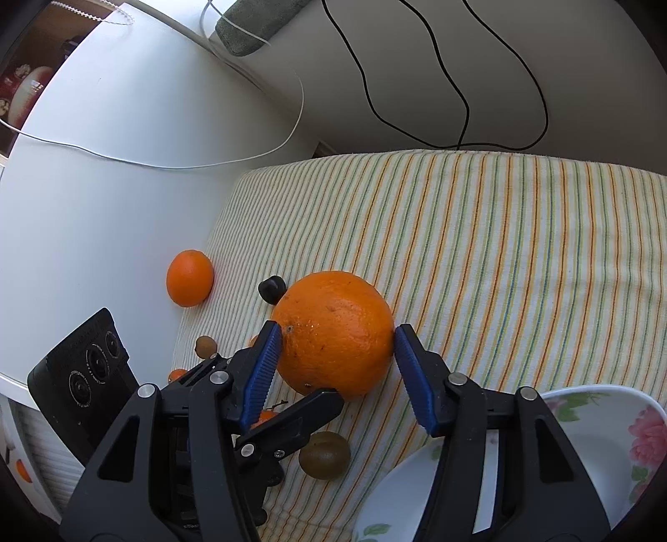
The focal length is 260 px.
Give me the range from the camera to the spot at pixel (370,351). Answer in inches.

~4.2 inches

I'd like to know the distance between the spot at pixel (370,351) and the spot at pixel (148,241). Answer in inches.

~13.8 inches

The spot at pixel (148,241) and the spot at pixel (254,409): which one is nearer to the camera?

The spot at pixel (254,409)

How much farther than the spot at pixel (514,400) is the spot at pixel (324,218) from the camera (inches)?

~6.1 inches

Please determine whether the spot at pixel (348,424) is closer to the camera than the spot at pixel (172,340). True or false?

True

